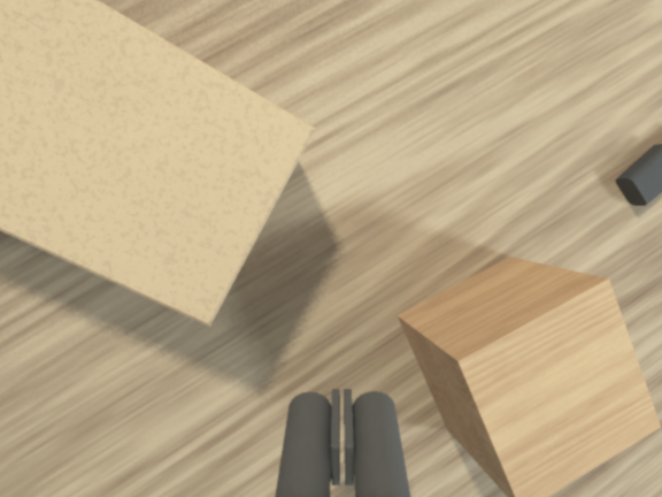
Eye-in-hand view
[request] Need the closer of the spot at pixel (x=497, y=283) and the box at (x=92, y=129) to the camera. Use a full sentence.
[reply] Out of the spot at pixel (x=497, y=283) and the box at (x=92, y=129), closest to the camera is the box at (x=92, y=129).
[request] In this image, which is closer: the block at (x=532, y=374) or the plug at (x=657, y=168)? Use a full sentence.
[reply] Looking at the block at (x=532, y=374) and the plug at (x=657, y=168), what sits nearer the lens is the block.
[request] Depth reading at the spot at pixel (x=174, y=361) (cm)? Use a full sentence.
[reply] In this image, the depth of the spot at pixel (x=174, y=361) is roughly 17.5 centimetres.
